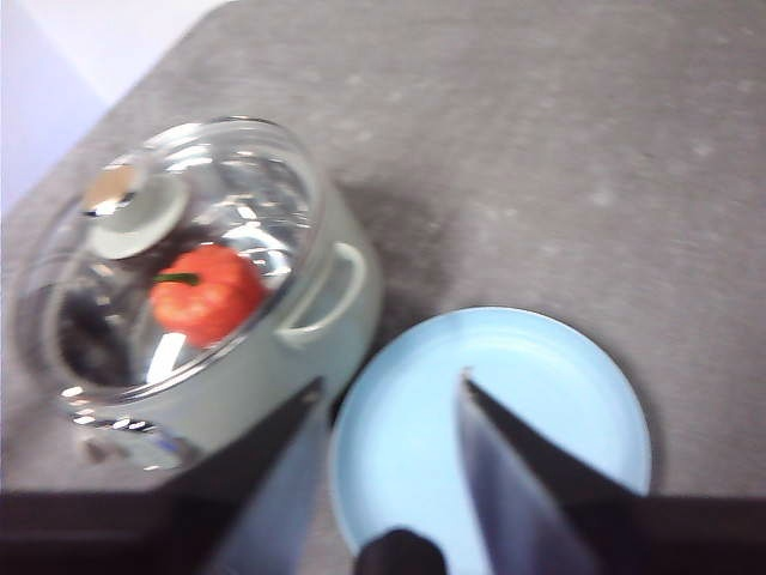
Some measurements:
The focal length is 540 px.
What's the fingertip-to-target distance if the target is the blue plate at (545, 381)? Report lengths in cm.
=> 26.4 centimetres
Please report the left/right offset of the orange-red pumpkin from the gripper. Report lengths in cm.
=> 13.5 centimetres left
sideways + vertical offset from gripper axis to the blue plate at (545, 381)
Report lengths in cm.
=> 10.6 centimetres right / 12.4 centimetres down
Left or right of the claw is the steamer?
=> Left
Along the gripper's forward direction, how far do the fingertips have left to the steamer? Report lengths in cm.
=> 17.1 centimetres
